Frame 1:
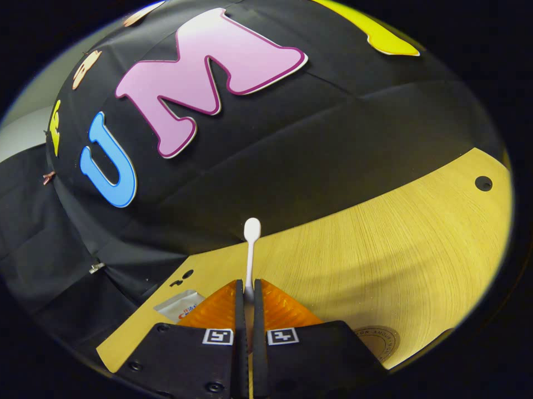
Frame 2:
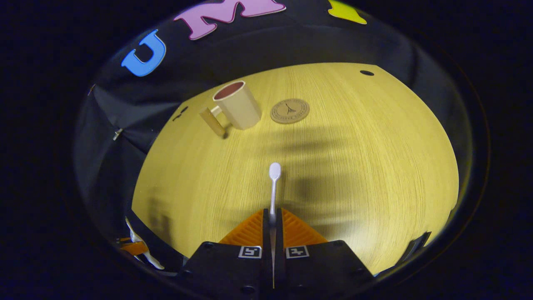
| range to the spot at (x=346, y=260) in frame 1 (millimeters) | 253 |
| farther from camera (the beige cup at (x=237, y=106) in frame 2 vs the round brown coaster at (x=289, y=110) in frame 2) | round brown coaster |
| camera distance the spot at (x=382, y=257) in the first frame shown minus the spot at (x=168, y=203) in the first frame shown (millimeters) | -217 |
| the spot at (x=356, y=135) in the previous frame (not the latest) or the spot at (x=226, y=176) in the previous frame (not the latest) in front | spot at (x=356, y=135) in the previous frame (not the latest) |
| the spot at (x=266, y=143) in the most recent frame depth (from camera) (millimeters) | 250 |
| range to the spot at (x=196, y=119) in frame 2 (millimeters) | 418 |
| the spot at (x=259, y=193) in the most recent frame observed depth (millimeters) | 198 |
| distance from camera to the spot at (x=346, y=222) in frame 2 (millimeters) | 131 |
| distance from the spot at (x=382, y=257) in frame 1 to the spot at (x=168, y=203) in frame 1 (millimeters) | 496 |
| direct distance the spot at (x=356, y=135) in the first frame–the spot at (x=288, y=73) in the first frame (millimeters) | 162 |
